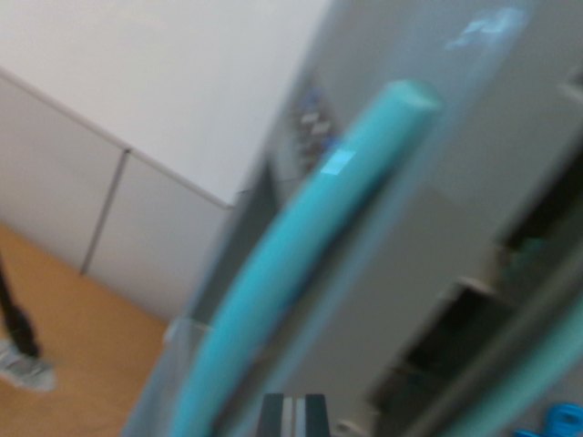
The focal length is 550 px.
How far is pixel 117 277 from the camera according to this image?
720 millimetres

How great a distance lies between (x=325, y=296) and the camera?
23.2 cm

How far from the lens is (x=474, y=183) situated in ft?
0.647

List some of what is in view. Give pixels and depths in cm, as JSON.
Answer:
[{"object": "teal handle", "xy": [301, 246], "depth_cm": 22.3}, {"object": "grey fridge door", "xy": [428, 237], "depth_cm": 21.0}, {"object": "floor", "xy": [82, 337], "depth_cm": 63.7}, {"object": "white cabinet panels", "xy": [137, 209], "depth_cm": 66.9}]

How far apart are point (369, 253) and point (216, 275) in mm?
206

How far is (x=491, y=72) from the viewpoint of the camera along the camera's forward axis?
0.178m

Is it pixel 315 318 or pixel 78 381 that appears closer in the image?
pixel 315 318

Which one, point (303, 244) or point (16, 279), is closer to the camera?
point (303, 244)

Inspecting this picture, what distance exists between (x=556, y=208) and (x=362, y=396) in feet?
0.698

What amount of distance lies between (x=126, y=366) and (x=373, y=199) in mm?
509

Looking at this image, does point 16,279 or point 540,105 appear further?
point 16,279

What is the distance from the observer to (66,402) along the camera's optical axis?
56.8cm

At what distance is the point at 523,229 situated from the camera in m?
0.416

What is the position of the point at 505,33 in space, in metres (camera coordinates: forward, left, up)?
(0.175, -0.065, 0.060)

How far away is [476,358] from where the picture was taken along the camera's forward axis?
14.24 inches

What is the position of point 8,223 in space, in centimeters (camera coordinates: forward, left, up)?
(72.0, 36.8, 0.2)

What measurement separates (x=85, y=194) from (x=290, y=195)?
0.451 m

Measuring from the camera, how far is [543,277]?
0.340 m
